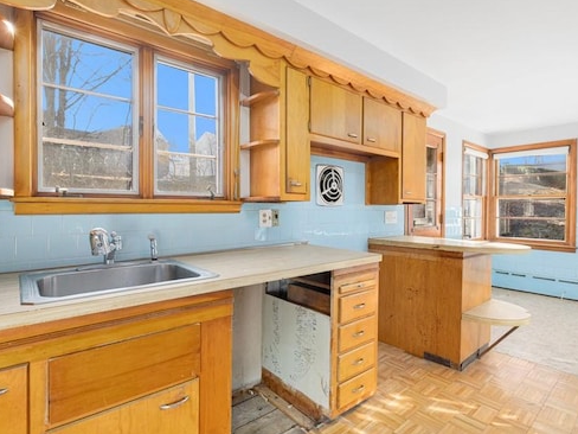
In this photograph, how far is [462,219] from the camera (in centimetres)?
455

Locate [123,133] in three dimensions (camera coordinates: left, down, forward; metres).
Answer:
(0.91, -0.46, 1.78)

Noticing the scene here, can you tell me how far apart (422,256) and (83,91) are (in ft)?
8.41

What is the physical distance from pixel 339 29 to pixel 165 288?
2036 mm

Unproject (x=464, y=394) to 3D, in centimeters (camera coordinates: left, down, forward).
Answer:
(-118, 119, 216)

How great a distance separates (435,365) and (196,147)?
2.43 metres

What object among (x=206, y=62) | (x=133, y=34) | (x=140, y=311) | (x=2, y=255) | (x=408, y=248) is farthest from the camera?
(x=408, y=248)

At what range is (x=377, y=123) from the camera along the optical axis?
8.54ft

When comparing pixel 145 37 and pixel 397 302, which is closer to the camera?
pixel 145 37

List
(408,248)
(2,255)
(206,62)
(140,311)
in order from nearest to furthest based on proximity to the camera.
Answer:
(140,311) < (2,255) < (206,62) < (408,248)

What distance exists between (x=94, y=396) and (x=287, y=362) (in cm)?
125

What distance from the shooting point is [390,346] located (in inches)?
114

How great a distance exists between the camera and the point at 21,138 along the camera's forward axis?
1.45 meters

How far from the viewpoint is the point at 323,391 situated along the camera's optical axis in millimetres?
1869

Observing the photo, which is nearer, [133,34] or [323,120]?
[133,34]

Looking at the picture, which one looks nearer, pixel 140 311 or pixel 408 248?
pixel 140 311

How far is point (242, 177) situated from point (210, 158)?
24 cm

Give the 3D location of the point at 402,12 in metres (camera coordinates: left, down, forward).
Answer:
(-0.72, -1.30, 2.05)

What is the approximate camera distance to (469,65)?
2.79 metres

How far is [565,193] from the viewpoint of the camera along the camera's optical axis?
453 cm

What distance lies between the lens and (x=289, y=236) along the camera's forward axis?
95.6 inches

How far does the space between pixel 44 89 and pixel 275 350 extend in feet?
6.41

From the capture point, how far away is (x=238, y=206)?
6.97 feet
